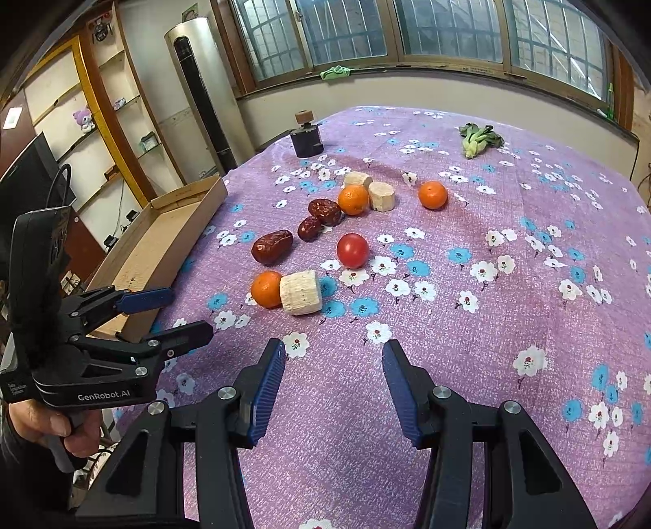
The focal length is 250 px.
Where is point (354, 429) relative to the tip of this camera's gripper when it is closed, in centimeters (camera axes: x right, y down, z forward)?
(1.4, 6.2, 1.5)

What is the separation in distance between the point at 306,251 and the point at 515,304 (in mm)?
209

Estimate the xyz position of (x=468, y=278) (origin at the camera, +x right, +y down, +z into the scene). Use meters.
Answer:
(0.121, -0.002, 0.201)

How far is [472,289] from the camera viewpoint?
192 millimetres

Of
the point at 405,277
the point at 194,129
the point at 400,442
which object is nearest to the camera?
the point at 400,442

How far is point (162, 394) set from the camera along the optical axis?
0.173 metres

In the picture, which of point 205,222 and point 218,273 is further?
point 205,222

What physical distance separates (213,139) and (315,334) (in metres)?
2.031

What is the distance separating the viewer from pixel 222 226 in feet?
1.125

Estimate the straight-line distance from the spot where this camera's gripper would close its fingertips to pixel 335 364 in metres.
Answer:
0.055

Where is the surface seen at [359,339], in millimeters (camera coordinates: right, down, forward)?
(21, 45, 187)

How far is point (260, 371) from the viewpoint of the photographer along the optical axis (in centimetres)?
9.1

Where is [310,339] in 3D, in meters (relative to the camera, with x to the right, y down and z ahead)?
(-0.017, 0.047, 0.195)

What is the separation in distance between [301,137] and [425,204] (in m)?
0.291

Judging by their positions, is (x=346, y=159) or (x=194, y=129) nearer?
(x=346, y=159)

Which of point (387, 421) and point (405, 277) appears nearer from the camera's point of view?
point (387, 421)

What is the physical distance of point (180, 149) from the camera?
5.426 ft

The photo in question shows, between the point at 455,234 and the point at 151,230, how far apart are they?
19.95 inches

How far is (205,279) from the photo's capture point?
0.890ft

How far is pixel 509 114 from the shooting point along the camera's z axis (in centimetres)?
78.0

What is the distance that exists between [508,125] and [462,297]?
598mm

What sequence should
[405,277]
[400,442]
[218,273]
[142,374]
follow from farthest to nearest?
[218,273], [405,277], [400,442], [142,374]

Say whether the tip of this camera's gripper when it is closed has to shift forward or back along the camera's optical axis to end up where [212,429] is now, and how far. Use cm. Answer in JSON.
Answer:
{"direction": "back", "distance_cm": 7.1}

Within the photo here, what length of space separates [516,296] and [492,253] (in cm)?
5.0

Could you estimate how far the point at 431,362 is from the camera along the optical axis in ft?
0.535

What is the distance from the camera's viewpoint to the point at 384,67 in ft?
3.181

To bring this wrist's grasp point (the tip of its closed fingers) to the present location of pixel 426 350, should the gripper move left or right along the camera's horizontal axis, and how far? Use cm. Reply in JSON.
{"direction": "right", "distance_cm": 6.8}
